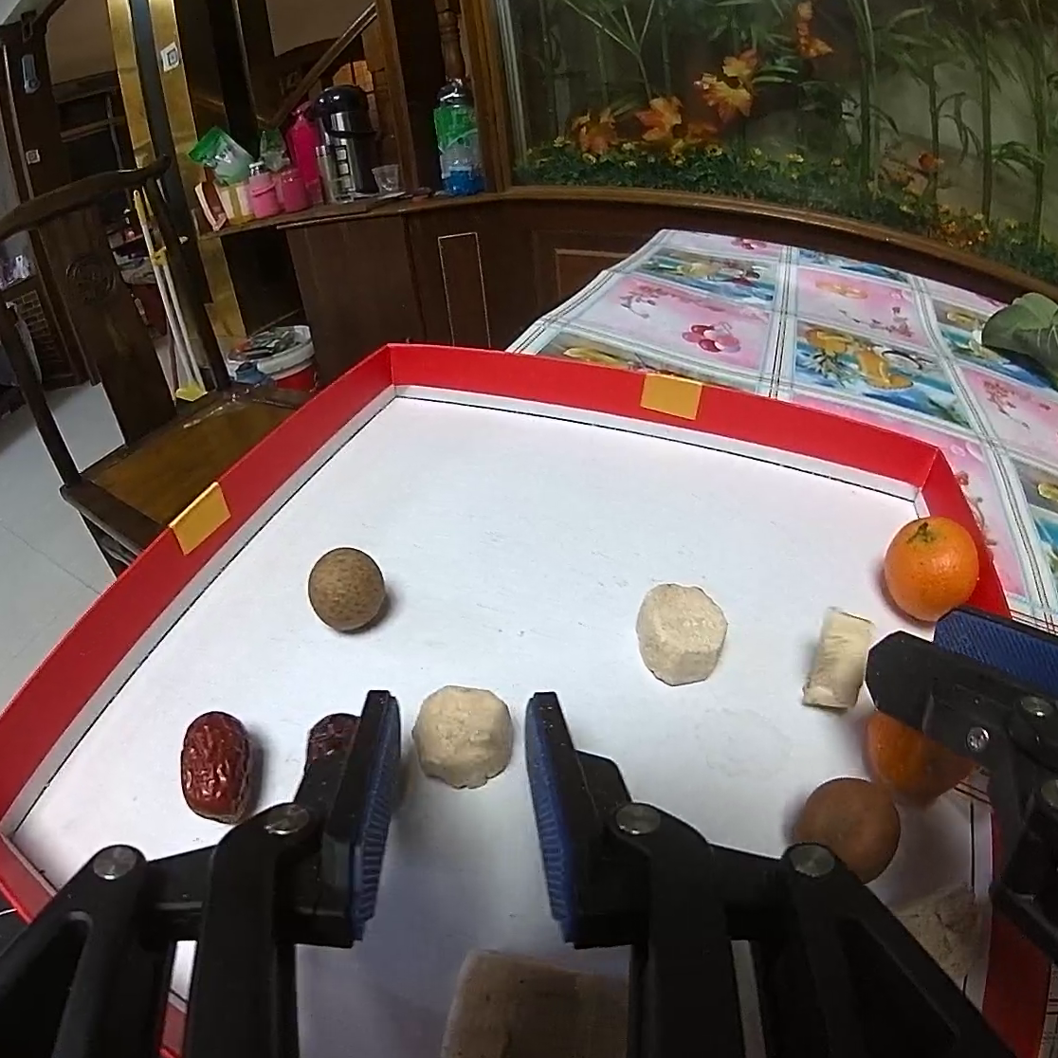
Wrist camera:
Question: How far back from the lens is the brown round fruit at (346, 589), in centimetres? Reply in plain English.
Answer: From the viewpoint of this photo, the brown round fruit at (346, 589) is 15.9 centimetres away.

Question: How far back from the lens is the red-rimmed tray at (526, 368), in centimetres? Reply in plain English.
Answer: From the viewpoint of this photo, the red-rimmed tray at (526, 368) is 24.9 centimetres away.

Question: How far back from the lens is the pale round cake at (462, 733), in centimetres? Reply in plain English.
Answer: From the viewpoint of this photo, the pale round cake at (462, 733) is 12.6 centimetres away.

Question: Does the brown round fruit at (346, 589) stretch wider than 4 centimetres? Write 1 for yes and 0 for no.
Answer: 0

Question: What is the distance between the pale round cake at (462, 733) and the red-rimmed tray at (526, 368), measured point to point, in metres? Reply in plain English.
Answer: The estimated distance from the red-rimmed tray at (526, 368) to the pale round cake at (462, 733) is 0.176 metres.

